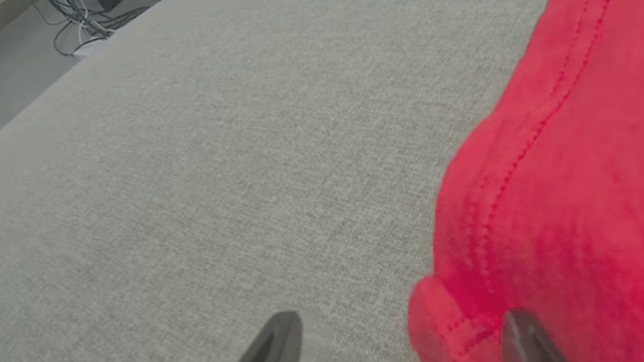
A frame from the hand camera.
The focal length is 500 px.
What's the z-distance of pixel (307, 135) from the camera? 0.210 m.
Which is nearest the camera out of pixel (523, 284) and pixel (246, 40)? Pixel (523, 284).
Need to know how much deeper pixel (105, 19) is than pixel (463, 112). 1.841 m.
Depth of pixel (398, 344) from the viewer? 0.122 m.
